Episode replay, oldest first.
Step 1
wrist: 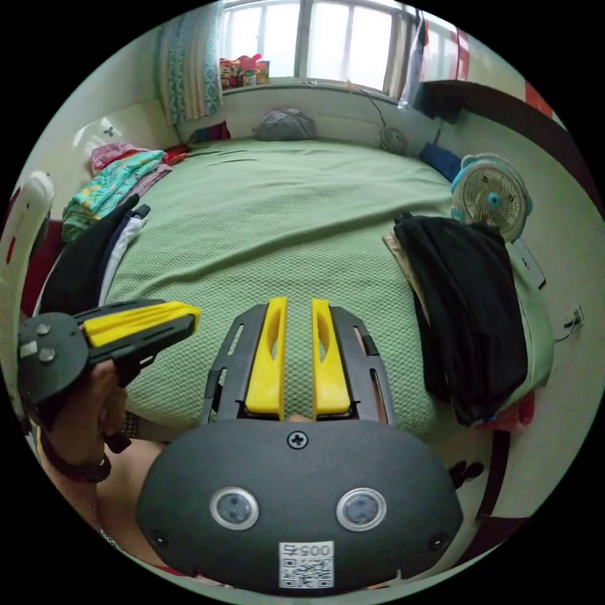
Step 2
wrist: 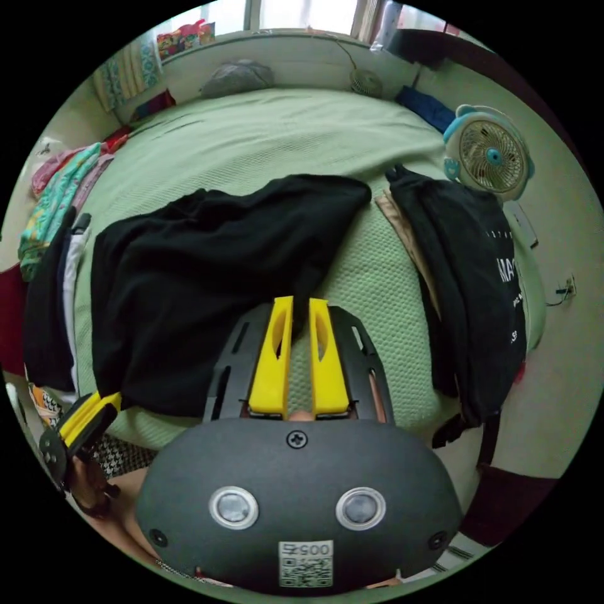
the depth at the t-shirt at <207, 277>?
I'd estimate 16.4 cm.
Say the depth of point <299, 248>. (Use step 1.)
About 27.9 cm from the camera.
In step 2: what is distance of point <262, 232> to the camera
It's about 17.4 cm away.
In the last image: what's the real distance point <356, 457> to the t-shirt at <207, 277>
About 18.6 cm.
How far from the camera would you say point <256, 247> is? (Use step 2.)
Point <256, 247> sits about 16.5 cm away.
